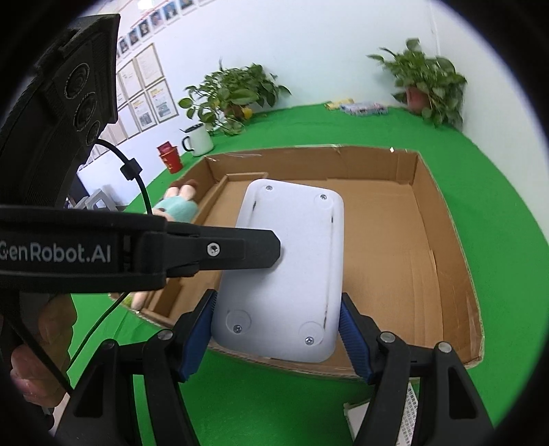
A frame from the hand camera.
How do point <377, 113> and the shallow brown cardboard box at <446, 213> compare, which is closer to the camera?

the shallow brown cardboard box at <446, 213>

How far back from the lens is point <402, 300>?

20.7 centimetres

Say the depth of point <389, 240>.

27.0 centimetres

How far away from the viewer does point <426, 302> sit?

19.4 centimetres

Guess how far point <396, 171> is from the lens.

34.5 centimetres

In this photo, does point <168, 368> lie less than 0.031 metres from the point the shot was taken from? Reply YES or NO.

NO

